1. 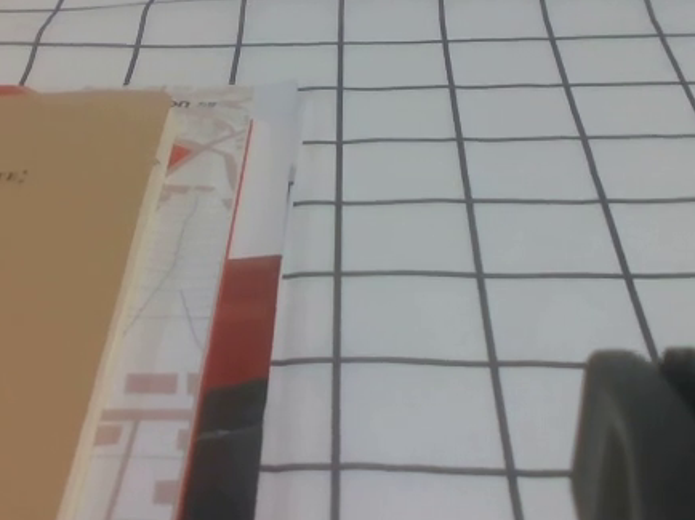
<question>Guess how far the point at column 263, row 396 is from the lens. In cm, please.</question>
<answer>approx. 28.7 cm</answer>
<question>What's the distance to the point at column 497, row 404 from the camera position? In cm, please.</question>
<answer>approx. 28.9 cm</answer>
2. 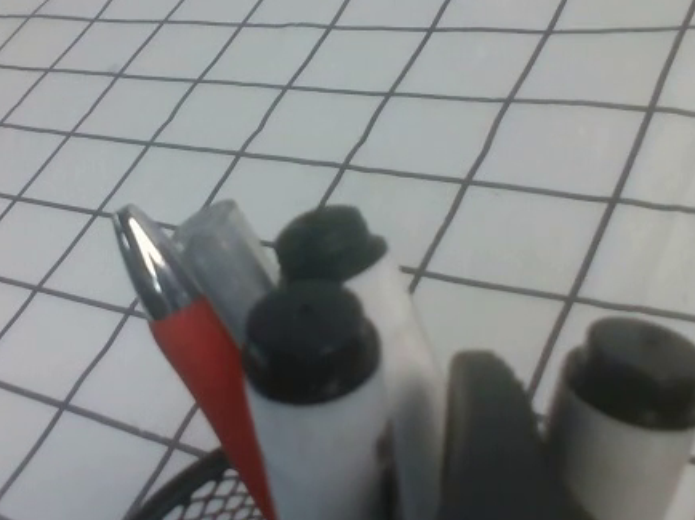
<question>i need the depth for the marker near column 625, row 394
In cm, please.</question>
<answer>approx. 9.8 cm</answer>
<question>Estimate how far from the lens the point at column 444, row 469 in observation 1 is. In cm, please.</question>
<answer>approx. 27.1 cm</answer>
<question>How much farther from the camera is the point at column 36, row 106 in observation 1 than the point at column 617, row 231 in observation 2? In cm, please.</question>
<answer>6.1 cm</answer>
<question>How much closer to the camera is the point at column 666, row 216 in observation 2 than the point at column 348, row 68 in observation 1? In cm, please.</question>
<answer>13.7 cm</answer>
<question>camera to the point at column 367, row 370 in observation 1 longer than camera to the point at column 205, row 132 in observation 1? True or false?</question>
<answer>false</answer>
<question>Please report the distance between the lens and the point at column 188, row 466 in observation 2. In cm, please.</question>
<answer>approx. 28.6 cm</answer>
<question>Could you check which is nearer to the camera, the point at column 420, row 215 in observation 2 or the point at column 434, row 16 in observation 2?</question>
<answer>the point at column 420, row 215 in observation 2</answer>
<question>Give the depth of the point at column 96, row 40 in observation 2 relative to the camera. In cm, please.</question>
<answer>approx. 47.9 cm</answer>
